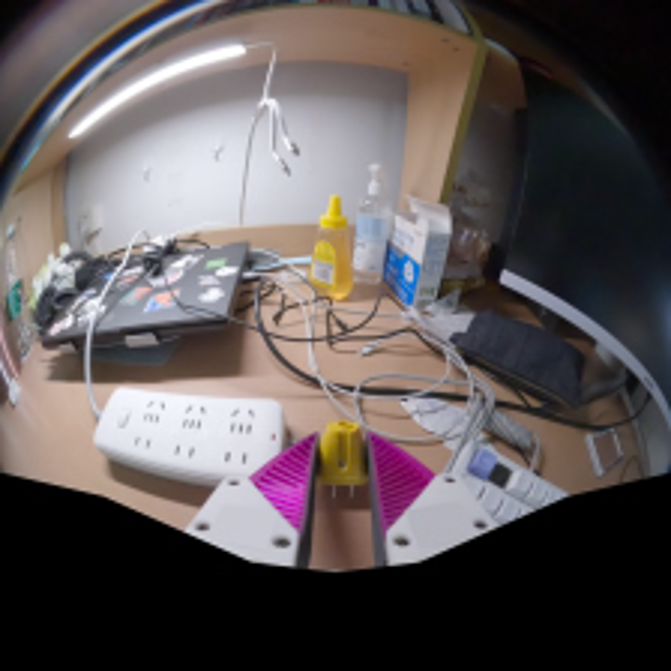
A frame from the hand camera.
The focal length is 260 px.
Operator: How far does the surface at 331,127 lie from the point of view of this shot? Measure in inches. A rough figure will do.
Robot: 19 inches
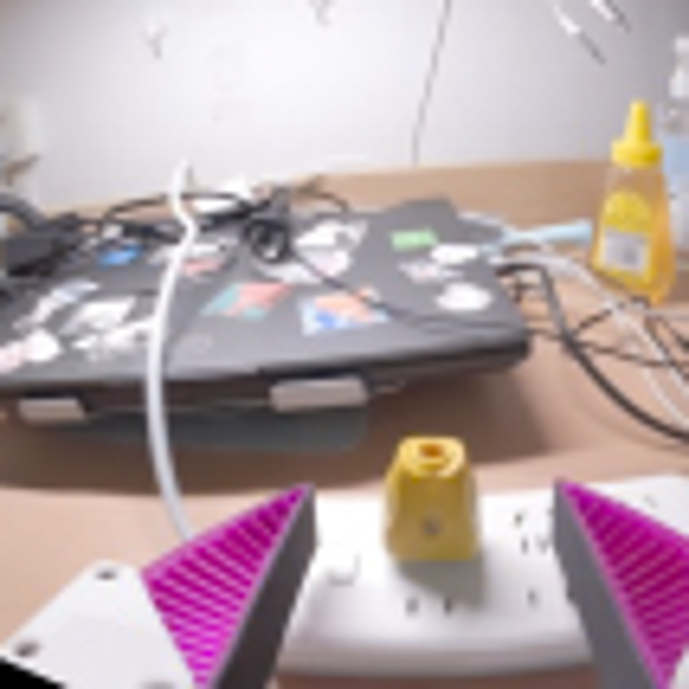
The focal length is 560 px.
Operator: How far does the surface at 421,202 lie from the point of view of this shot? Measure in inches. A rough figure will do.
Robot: 18 inches
